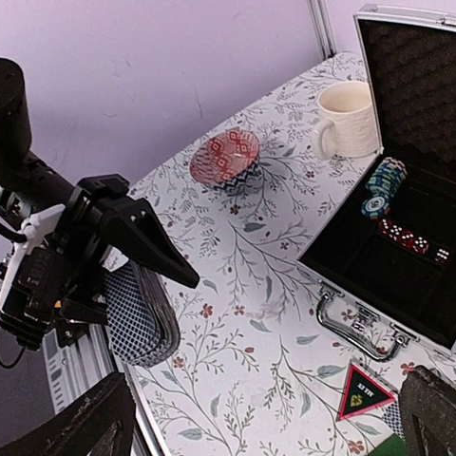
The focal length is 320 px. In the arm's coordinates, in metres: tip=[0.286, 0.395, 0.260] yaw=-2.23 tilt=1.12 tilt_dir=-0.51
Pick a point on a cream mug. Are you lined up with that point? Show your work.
Cream mug: at (344, 132)
Where the gripper would land if lowered vertically: (340, 419)
Error right in the image ≈ 0.064 m
Error up in the image ≈ 0.357 m
Image right, in the arm's axes = (cos(yaw), sin(yaw)) = (cos(-2.23), sin(-2.23)) = (-0.612, -0.790)
Image up, in the arm's axes = (-sin(yaw), cos(yaw)) = (0.790, -0.612)
Move = error right * image right + error up * image up = 0.064 * (-0.612, -0.790) + 0.357 * (0.790, -0.612) = (0.243, -0.269) m
Goal = tip + move = (0.286, 0.395) + (0.243, -0.269) = (0.529, 0.126) m
Length of the move = sqrt(0.243^2 + (-0.269)^2) = 0.363 m
Lined up (within 0.02 m)? 0.363 >= 0.02, so no
